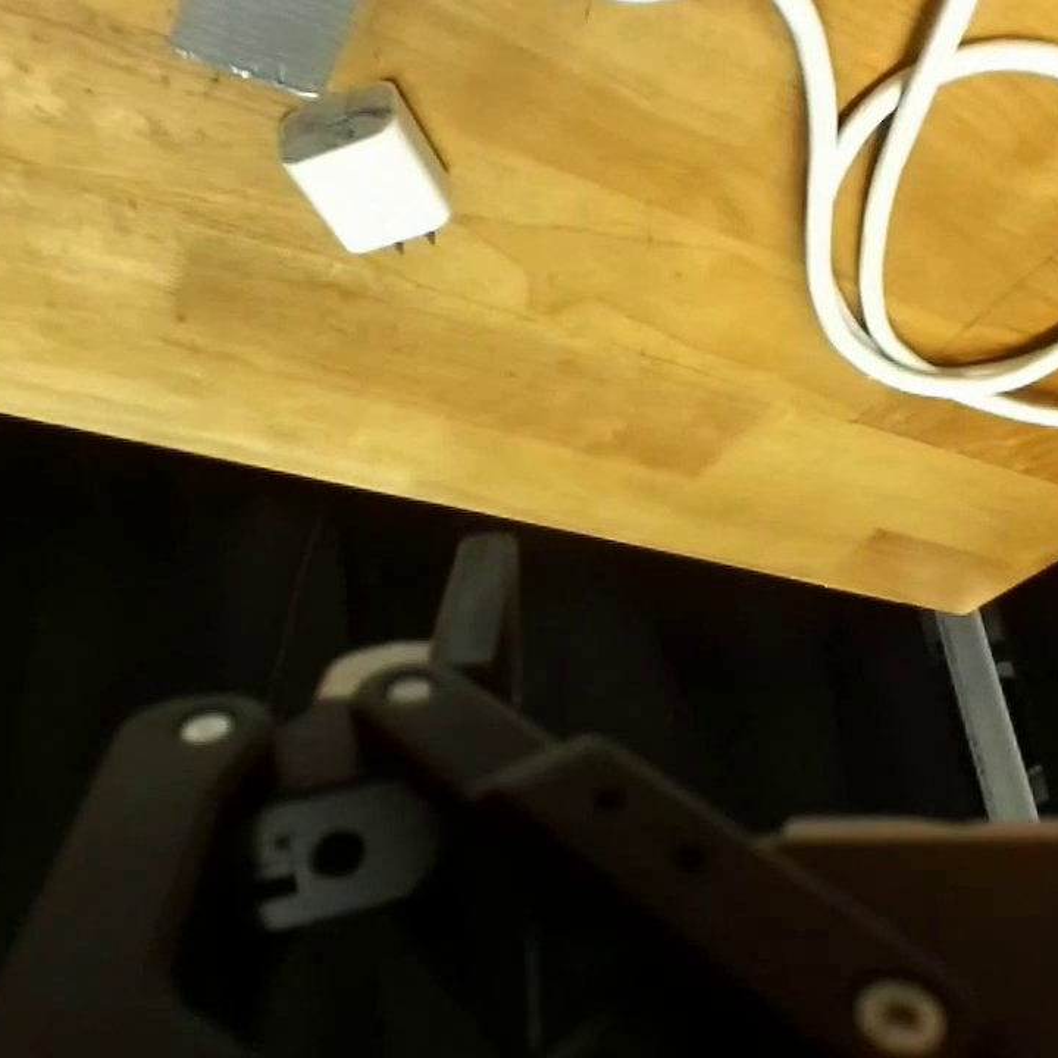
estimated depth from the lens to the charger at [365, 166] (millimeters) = 350
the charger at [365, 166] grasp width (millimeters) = 44
